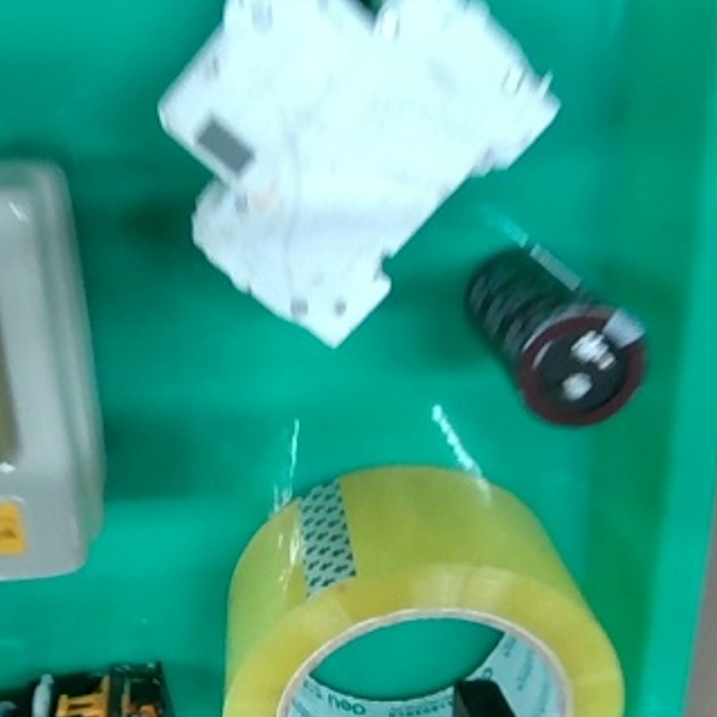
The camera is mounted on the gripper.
If this photo were flipped left-to-right, would the black capacitor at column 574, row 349 appear to the right or left of the tape?
left
Suppose the black capacitor is moved to where the tape now sits. Which way does it go in the image, left or right?
left
Reading the picture as a north-up map, is the tape further north than the black capacitor?
no
